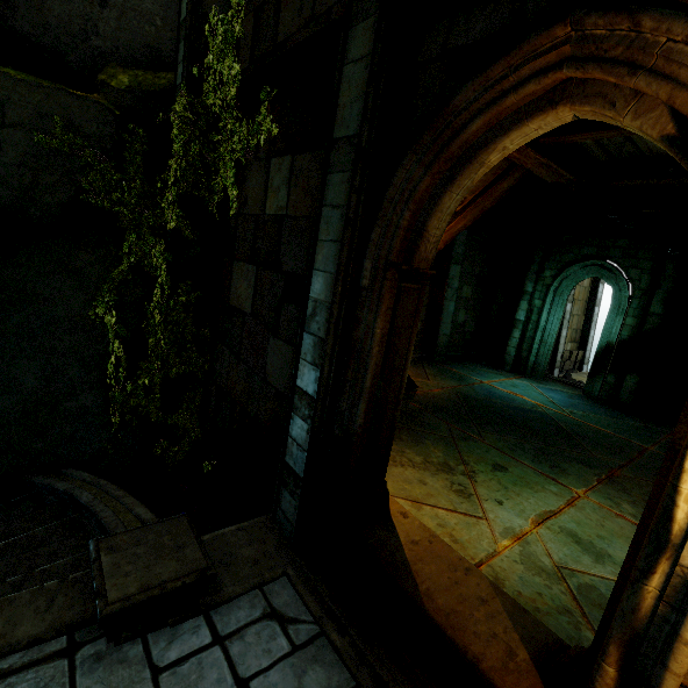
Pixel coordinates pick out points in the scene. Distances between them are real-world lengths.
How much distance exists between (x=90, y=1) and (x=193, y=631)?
10.8 m

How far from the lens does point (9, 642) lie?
288 cm

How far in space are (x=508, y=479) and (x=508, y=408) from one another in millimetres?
3935

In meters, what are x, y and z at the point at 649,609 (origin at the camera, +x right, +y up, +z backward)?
(1.59, -1.38, -2.02)

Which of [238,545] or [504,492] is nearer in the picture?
[238,545]

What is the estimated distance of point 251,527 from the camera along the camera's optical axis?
4.49 metres

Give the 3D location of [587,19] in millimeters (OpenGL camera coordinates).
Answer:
(1344, 1801, -2064)

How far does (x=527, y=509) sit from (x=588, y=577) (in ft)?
3.77

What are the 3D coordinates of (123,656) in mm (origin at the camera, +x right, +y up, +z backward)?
(-1767, -2492, -2973)

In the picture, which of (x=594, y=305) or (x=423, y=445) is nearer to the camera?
(x=423, y=445)

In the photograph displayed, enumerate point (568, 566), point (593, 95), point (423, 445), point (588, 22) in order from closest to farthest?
point (588, 22) < point (593, 95) < point (568, 566) < point (423, 445)

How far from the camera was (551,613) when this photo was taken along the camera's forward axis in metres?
3.89

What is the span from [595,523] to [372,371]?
14.9ft

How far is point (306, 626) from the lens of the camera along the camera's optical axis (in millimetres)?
3497

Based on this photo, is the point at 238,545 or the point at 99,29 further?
the point at 99,29

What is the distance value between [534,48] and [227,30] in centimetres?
488

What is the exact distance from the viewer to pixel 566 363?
19436 mm

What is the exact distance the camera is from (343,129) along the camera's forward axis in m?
3.53

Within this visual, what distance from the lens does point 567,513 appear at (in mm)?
5689

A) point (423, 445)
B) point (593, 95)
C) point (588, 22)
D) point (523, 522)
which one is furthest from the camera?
point (423, 445)

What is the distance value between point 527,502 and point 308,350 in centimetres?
427

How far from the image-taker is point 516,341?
13869 mm

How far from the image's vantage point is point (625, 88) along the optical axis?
214 centimetres
